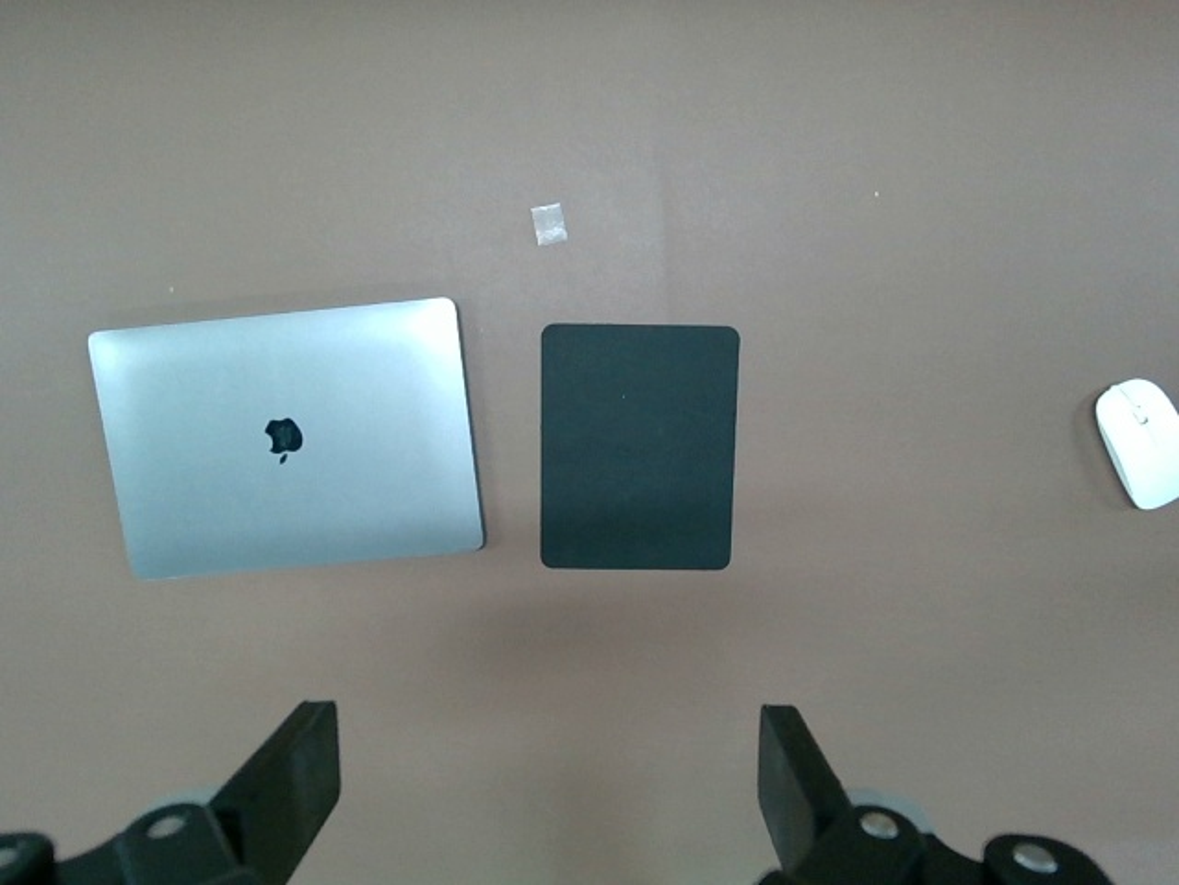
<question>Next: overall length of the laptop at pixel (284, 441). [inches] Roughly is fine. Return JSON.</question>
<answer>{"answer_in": 12}</answer>
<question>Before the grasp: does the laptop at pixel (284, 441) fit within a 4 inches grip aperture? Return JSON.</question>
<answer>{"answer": false}</answer>
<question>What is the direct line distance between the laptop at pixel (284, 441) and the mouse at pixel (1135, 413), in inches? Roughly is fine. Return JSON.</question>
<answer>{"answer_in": 28}</answer>
